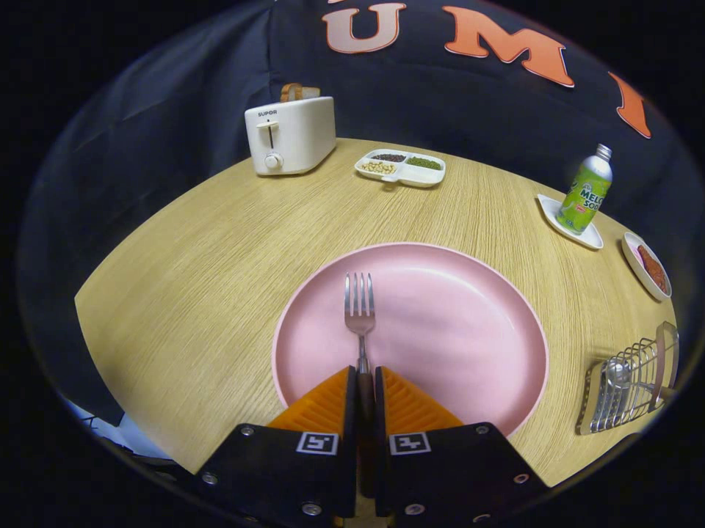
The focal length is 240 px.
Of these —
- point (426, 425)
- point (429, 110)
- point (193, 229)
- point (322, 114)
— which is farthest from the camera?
point (429, 110)

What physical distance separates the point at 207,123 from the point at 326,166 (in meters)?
0.590

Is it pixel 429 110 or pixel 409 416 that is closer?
pixel 409 416

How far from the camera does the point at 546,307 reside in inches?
7.10

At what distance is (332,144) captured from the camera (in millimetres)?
439

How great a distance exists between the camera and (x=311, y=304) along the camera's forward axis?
17.8 centimetres

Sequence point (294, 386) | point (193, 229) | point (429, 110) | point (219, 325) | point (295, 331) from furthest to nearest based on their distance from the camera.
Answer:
1. point (429, 110)
2. point (193, 229)
3. point (219, 325)
4. point (295, 331)
5. point (294, 386)

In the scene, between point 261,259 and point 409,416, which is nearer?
point 409,416

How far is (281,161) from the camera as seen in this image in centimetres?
35.3

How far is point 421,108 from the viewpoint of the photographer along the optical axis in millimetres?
503

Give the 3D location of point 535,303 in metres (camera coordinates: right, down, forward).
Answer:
(0.181, 0.044, 0.185)

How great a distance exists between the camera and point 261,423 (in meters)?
0.121

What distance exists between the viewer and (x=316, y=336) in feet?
0.547

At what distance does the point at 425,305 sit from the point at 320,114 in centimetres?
38.6

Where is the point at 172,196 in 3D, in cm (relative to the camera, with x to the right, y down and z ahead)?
(-63.2, -27.6, 63.5)

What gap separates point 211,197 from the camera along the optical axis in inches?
14.16

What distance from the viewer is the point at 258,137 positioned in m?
0.322

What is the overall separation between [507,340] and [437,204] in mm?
230

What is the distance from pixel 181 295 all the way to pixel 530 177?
0.771 meters

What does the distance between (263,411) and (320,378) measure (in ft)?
0.173

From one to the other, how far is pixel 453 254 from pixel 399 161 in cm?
28.9

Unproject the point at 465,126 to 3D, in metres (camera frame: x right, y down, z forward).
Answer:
(0.287, -0.421, 0.479)

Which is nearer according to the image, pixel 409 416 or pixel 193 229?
pixel 409 416
